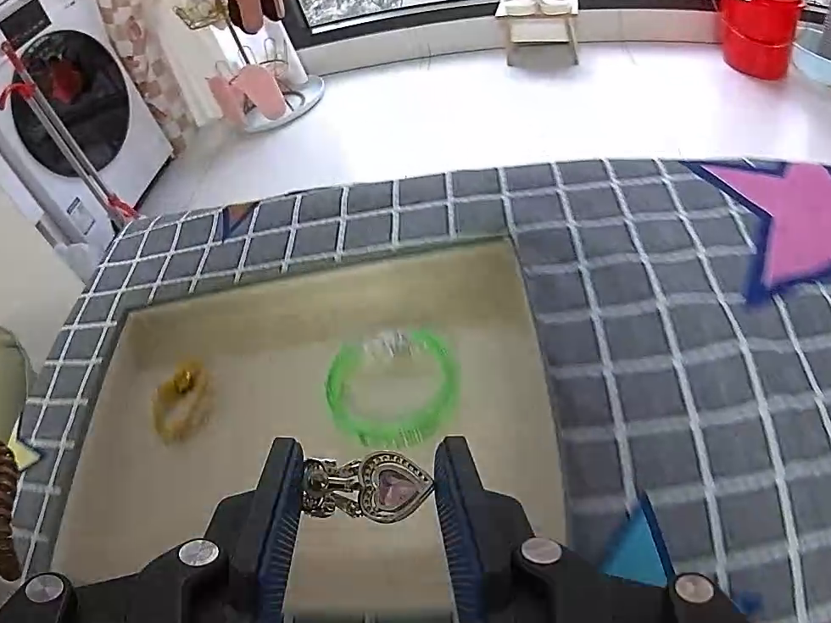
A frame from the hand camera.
To help someone find the pink star, should I tell them to look left of the silver heart pendant in the image?
1: yes 2: no
Answer: 2
Would the pink star be left of centre in a horizontally flipped copy of this image?
1: no 2: yes
Answer: 2
In 'the pink star is ___ the camera than the silver heart pendant', which phrase, farther from or closer to, would make the sentence right?
1: farther from 2: closer to
Answer: 1
Suppose one were moved onto the camera's line of sight to the other, both keeping their distances. Which of the pink star or the silver heart pendant would be blocked?
1: the silver heart pendant 2: the pink star
Answer: 2
